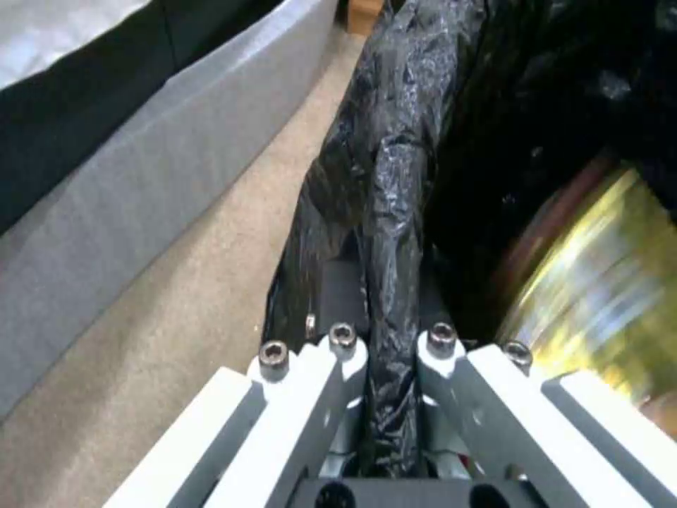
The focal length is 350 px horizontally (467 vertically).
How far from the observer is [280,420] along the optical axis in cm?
6.9

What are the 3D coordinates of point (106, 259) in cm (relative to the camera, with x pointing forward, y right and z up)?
(46.7, -31.9, -0.7)

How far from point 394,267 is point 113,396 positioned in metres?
0.477

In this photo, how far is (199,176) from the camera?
22.12 inches

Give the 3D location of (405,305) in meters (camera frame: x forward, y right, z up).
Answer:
(0.092, 0.018, -0.011)

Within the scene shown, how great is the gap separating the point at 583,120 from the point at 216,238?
535 mm

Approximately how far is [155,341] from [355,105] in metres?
0.463

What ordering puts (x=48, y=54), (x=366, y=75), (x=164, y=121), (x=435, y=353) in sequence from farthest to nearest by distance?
1. (x=164, y=121)
2. (x=48, y=54)
3. (x=366, y=75)
4. (x=435, y=353)

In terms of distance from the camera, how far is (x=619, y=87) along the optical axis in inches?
6.52

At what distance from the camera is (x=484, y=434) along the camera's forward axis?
0.074m

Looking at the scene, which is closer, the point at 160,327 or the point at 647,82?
the point at 647,82

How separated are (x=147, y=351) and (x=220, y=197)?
25.0cm

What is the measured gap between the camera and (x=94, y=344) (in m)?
0.469

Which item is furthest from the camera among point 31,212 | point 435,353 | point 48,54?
point 31,212

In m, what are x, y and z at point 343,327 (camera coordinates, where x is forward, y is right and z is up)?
(0.091, 0.002, -0.015)

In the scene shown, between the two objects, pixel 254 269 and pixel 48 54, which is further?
pixel 254 269

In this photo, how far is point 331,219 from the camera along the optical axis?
0.445ft

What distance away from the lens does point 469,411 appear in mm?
78

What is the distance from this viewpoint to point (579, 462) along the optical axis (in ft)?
0.184

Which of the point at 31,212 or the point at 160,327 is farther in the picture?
the point at 160,327

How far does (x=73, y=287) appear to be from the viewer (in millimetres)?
435

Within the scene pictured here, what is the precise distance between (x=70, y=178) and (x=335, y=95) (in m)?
0.614

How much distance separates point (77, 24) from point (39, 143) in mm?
108
